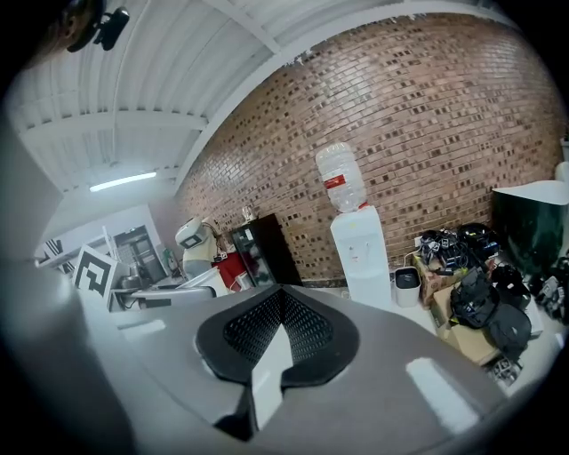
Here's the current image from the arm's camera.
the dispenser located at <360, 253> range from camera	0.8 meters
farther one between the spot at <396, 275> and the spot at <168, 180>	The spot at <168, 180>
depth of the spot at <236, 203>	1.8 meters
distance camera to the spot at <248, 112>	1.2 meters
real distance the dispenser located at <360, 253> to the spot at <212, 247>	1.6 meters
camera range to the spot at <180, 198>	2.8 meters
